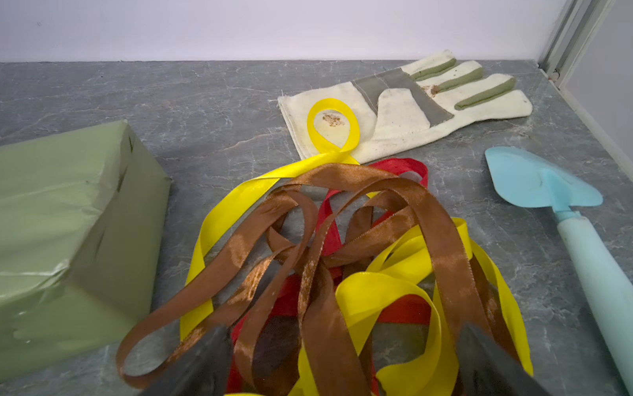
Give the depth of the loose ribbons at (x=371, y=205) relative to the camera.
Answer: 19.8 centimetres.
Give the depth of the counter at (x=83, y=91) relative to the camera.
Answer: 39.4 centimetres.
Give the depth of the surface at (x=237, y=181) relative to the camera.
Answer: 25.0 centimetres.
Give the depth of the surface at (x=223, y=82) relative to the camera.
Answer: 37.3 centimetres.
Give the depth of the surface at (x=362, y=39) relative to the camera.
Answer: 37.3 centimetres.
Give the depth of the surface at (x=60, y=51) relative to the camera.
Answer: 45.7 centimetres.
